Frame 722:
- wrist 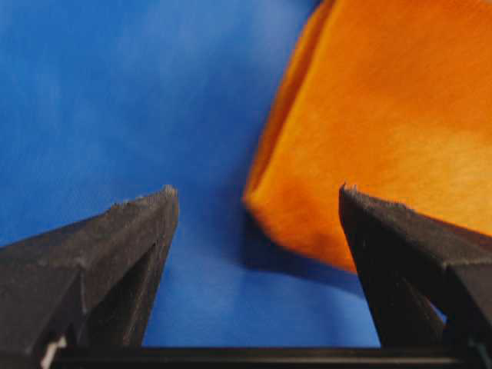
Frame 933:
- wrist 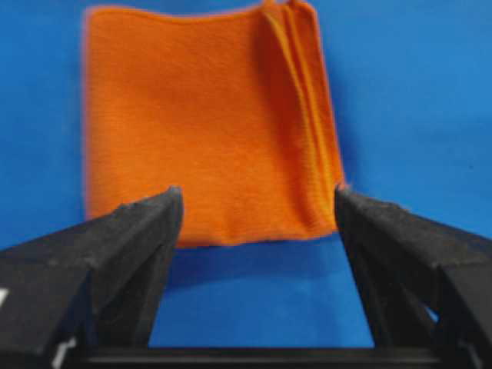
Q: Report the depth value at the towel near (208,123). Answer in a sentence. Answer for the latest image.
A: I'd say 11.2 inches.
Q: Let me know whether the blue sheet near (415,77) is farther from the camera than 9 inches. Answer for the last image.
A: yep
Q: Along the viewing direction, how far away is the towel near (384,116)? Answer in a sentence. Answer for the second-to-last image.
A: That's 8.0 inches.
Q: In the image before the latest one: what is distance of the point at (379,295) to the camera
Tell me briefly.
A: 5.2 inches or so.
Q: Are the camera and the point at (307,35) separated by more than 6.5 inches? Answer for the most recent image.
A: yep
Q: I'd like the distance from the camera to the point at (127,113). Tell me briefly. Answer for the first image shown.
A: Estimated at 8.3 inches.
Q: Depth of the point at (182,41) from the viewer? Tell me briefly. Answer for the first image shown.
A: Approximately 8.8 inches.
